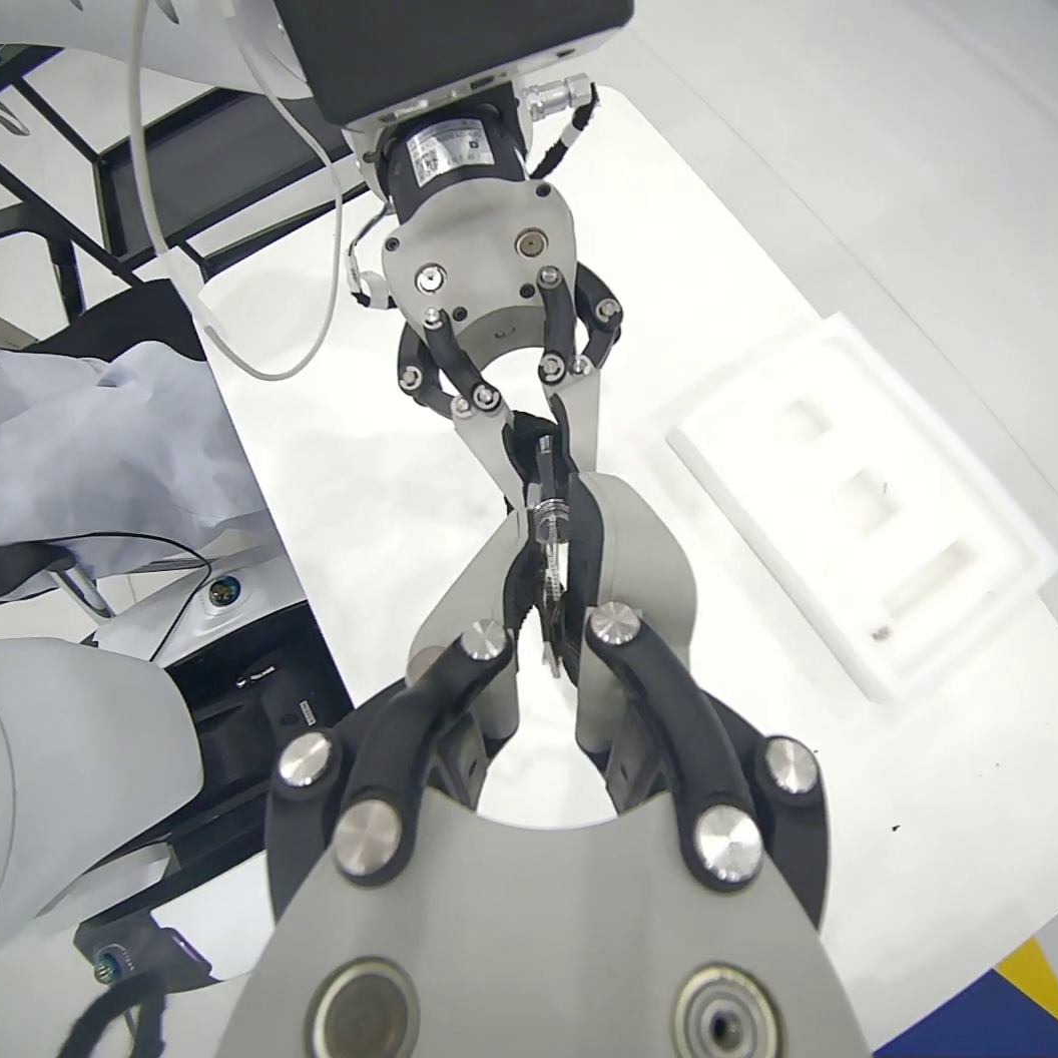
Longest visible extent of the white foam tray, in centimetres? Just the number. 31.6
At what distance from the camera does the white foam tray appear, in centimetres? Just the number. 41.3
